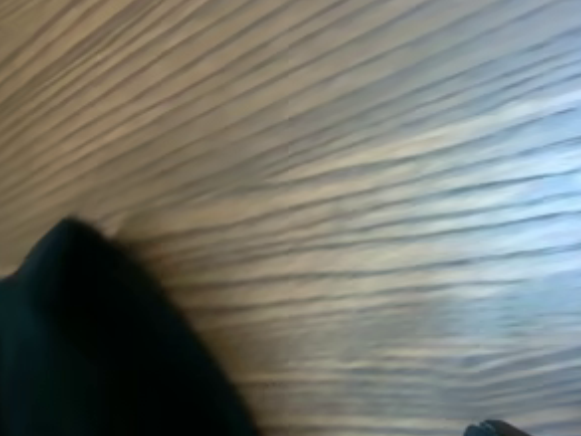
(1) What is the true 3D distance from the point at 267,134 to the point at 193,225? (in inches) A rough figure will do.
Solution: 2 in
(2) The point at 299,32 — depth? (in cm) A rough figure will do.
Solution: 25 cm
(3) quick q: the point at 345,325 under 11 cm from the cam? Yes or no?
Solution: no
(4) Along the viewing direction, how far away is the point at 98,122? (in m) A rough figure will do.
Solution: 0.29 m
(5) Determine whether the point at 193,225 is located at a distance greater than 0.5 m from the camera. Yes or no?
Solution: no
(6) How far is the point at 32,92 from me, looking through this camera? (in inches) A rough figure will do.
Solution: 12 in
